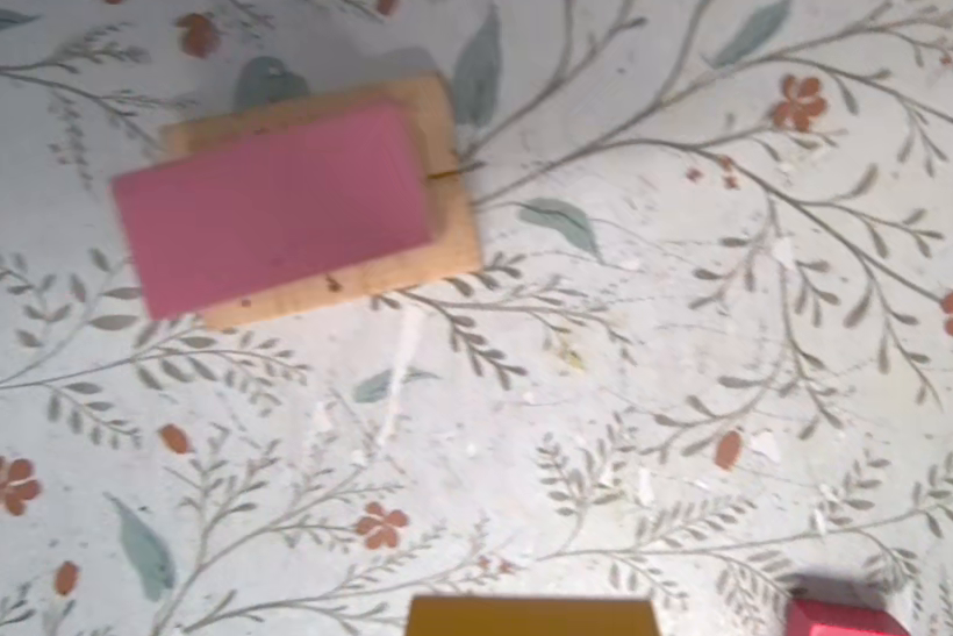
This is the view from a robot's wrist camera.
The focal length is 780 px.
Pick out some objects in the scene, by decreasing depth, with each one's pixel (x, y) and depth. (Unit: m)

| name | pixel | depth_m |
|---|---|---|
| light wooden block | [453, 248] | 0.206 |
| pink rectangular block | [256, 213] | 0.159 |

